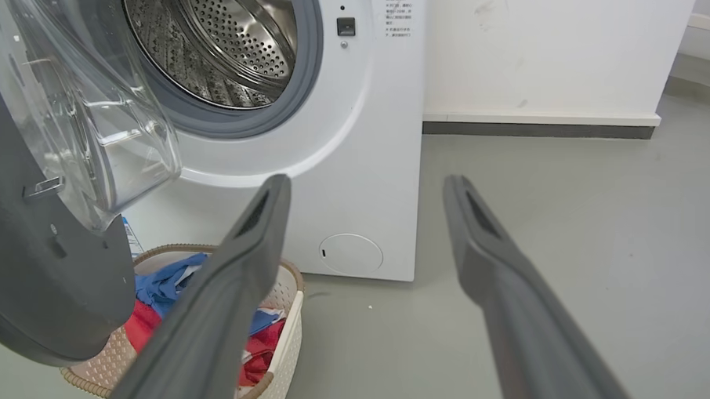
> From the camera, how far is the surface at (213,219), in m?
Roughly 0.691 m.
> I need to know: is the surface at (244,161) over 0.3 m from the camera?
yes
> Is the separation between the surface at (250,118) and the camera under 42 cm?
no
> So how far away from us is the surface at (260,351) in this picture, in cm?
That's 56.6 cm.
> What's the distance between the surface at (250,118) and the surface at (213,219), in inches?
roughly 8.7 in
